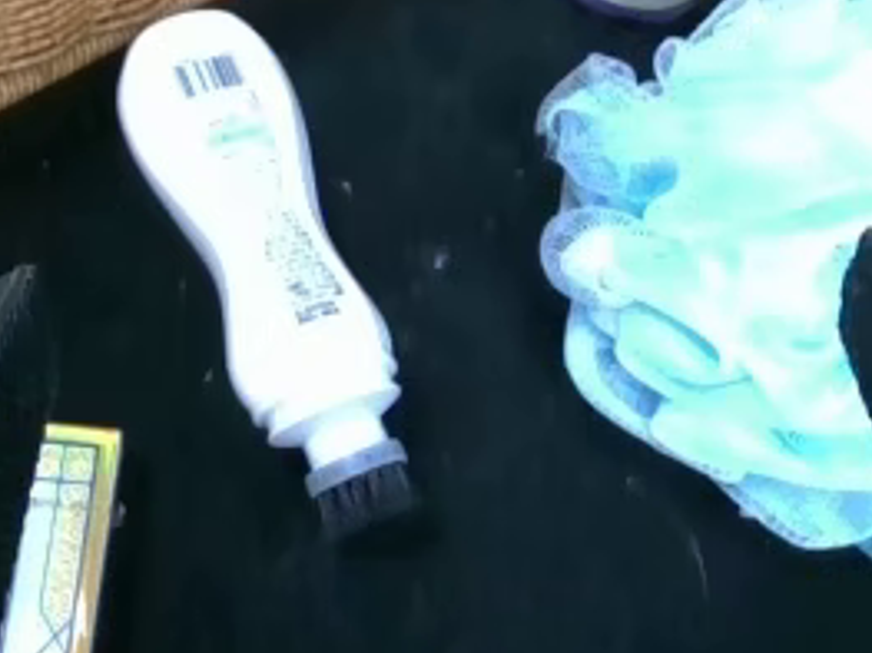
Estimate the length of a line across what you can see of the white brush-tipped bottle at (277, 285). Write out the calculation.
True span: about 14.8 cm
Edges: (170, 17), (372, 522)
Span in the image = sqrt((372 - 170)^2 + (522 - 17)^2) = 544 px
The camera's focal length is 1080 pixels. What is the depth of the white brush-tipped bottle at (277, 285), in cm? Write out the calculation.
Depth = focal length * true span / span in the image = 1080 * 14.8 / 544 = 29.4 cm
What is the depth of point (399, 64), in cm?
34.7
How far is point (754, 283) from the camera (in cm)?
24.5
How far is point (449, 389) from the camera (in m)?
0.31
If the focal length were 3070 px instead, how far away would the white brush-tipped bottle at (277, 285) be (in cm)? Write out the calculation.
Depth = focal length * true span / span in the image = 3070 * 14.8 / 544 = 83.5 cm
